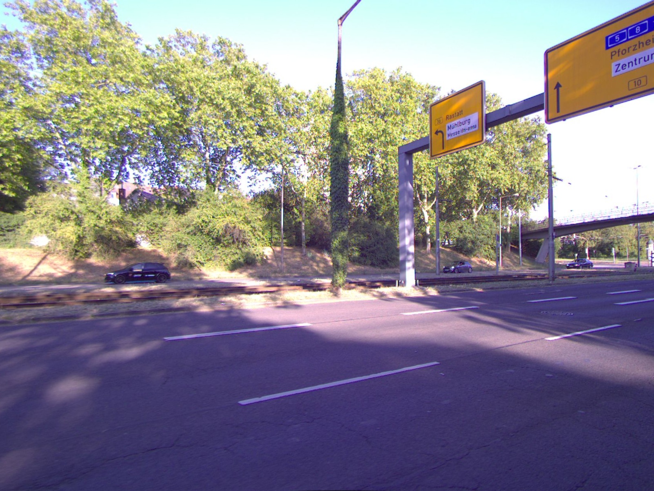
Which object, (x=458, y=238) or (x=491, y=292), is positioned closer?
(x=491, y=292)

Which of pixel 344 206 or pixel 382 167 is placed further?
pixel 382 167

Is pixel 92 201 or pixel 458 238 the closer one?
pixel 92 201

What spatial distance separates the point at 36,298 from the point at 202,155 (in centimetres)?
3000

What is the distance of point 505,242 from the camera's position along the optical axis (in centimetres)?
6650

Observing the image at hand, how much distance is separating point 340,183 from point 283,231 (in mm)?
32606

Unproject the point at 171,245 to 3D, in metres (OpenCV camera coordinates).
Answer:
(-13.91, 0.03, 36.62)

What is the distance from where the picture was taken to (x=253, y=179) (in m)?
44.1

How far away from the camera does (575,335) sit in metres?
7.52

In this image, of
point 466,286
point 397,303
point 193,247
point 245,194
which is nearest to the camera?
point 397,303

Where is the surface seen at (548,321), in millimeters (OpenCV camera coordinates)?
(5026, 1657, 8908)

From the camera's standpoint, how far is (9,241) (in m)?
35.6

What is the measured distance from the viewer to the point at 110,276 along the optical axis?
30922 millimetres

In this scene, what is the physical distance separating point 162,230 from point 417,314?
32.3m

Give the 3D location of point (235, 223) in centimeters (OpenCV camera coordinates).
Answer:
(-795, -184, 3545)

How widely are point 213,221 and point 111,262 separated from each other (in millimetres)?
8670

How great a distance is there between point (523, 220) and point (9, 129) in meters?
73.2

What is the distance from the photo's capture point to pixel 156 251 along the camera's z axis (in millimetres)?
37431

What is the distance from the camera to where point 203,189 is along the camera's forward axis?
3614cm

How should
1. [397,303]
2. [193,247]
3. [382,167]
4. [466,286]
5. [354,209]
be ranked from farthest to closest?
[354,209] → [382,167] → [193,247] → [466,286] → [397,303]

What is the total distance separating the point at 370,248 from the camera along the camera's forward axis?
46.9 m

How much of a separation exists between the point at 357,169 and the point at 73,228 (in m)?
28.4

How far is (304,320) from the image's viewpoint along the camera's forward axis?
9.18 metres
